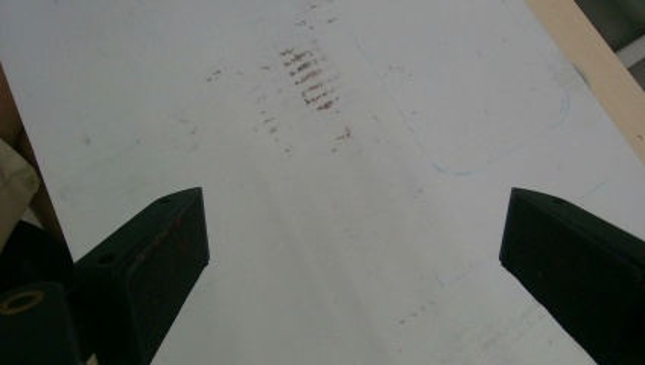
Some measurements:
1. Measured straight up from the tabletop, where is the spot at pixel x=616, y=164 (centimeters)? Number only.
0.0
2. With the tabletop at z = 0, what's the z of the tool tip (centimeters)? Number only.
17.0
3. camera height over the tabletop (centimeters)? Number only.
28.0
